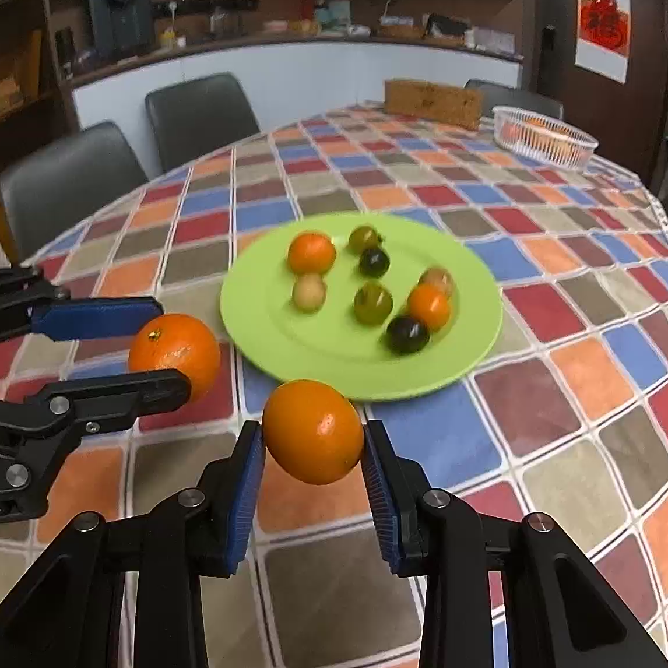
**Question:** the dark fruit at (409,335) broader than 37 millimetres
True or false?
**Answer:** False.

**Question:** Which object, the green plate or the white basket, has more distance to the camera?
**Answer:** The white basket.

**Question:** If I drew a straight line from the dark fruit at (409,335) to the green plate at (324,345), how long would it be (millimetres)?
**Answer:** 59 millimetres.

